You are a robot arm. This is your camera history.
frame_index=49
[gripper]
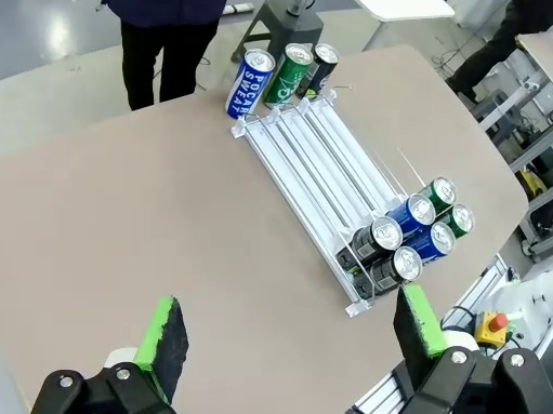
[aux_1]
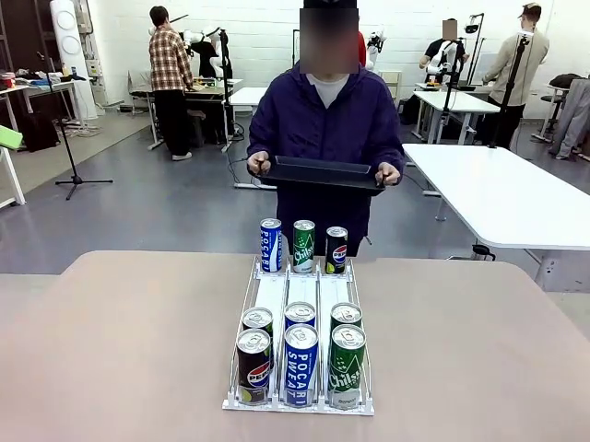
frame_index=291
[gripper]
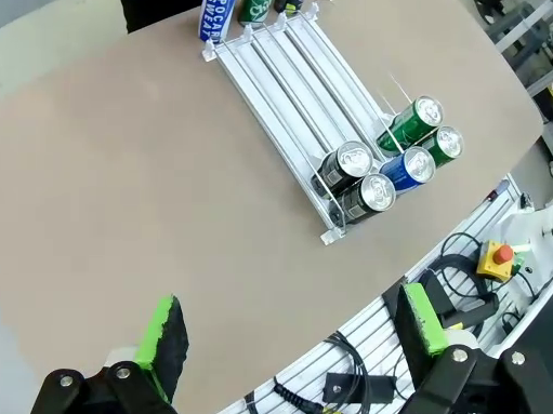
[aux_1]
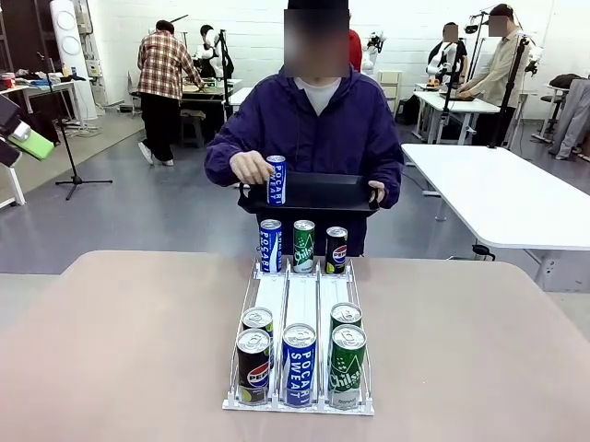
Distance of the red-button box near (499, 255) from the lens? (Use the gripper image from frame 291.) approximately 75.6 cm
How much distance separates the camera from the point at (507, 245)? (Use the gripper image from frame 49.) approximately 214.8 cm
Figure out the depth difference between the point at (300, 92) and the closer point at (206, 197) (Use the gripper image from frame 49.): approximately 15.8 cm
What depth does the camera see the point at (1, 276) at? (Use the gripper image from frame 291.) approximately 46.7 cm
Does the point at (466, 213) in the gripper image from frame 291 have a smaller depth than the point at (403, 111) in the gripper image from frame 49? yes
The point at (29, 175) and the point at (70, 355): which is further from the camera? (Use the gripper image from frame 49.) the point at (29, 175)
